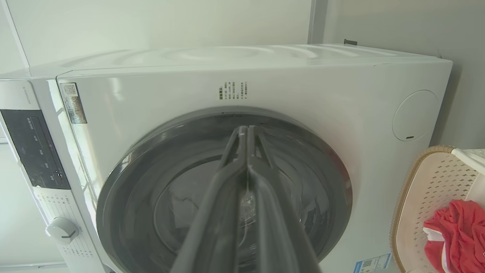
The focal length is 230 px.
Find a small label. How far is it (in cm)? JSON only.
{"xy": [233, 90], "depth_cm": 35.6}
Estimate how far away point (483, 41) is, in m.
0.390
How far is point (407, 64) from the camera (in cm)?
40.4
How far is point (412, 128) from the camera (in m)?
0.459
